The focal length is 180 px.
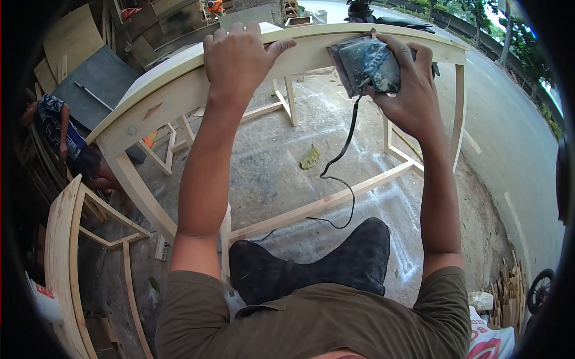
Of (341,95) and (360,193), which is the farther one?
(341,95)

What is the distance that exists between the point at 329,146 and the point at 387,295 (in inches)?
39.40

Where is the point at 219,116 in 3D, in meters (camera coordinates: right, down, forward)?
(-0.094, -0.083, 0.223)

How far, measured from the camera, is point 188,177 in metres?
0.256

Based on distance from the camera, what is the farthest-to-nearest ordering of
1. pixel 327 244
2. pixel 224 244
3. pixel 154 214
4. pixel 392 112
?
pixel 327 244, pixel 224 244, pixel 154 214, pixel 392 112

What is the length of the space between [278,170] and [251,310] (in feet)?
3.122

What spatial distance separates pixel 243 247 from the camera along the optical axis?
0.693 meters

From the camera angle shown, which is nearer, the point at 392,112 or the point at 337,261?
the point at 392,112

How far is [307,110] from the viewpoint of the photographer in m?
1.427

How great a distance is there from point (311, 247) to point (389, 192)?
56.7cm

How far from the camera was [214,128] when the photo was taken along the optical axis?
0.229 m

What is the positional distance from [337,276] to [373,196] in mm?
606

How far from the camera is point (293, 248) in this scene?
2.977 feet

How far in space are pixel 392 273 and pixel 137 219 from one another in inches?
70.49

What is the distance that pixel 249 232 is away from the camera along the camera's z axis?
0.808 metres

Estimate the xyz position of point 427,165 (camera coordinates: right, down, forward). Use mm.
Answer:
(217, -21, 230)

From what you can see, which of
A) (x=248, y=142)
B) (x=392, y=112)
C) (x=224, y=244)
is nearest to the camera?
(x=392, y=112)

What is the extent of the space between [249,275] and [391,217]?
80.2 centimetres

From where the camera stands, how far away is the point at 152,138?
5.032 feet

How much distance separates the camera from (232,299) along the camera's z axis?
0.789 metres

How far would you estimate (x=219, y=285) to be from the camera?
24.1 cm

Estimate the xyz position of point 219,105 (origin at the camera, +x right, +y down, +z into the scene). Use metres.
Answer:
(-0.093, -0.097, 0.219)

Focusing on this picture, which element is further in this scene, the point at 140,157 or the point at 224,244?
the point at 140,157
